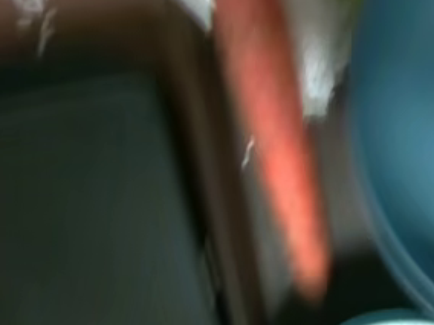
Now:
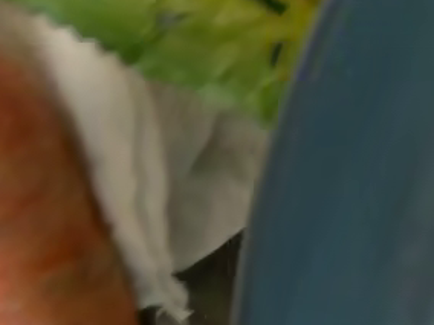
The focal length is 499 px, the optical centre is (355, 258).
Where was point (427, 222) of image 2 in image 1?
out of view
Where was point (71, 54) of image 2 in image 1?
out of view
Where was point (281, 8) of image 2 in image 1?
out of view
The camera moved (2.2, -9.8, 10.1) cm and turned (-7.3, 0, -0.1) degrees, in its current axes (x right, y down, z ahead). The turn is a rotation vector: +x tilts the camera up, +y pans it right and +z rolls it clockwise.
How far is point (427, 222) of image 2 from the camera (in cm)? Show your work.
Match in image 1: out of view, so can't triangulate
Depth ≈ 8.9 cm
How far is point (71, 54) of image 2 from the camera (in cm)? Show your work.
Match in image 1: out of view, so can't triangulate
Depth ≈ 7.1 cm
